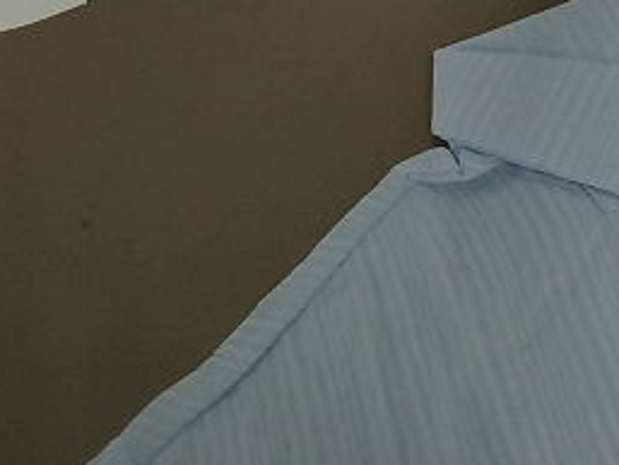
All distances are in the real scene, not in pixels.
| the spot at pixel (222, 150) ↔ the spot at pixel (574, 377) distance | 17.0 cm. |
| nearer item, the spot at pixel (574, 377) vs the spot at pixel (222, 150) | The spot at pixel (574, 377). |
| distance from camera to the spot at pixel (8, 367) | 44.0 cm. |
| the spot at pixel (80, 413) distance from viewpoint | 42.1 cm. |
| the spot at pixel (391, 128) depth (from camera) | 43.0 cm. |
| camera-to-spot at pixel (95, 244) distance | 45.3 cm. |
